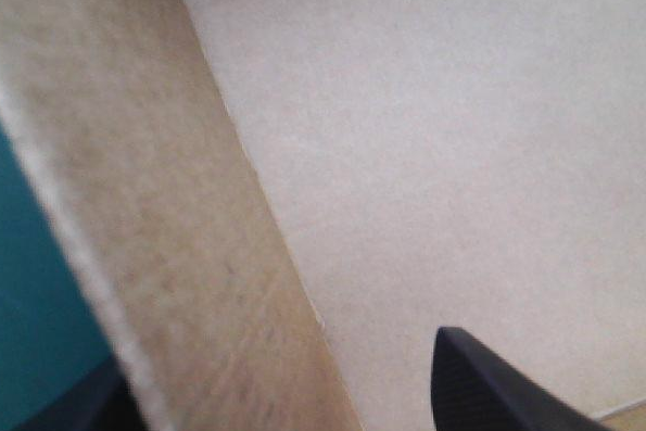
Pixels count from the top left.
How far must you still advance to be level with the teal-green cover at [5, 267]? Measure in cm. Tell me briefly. The teal-green cover at [5, 267]: 5.4 cm.
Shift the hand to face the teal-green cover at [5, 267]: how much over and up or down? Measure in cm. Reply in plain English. Needs 9.1 cm to the left and 0.1 cm up to point at the teal-green cover at [5, 267].
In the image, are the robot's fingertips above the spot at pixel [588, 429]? Yes.
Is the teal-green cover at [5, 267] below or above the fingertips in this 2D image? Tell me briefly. The teal-green cover at [5, 267] appears above the fingertips in the 2D image.
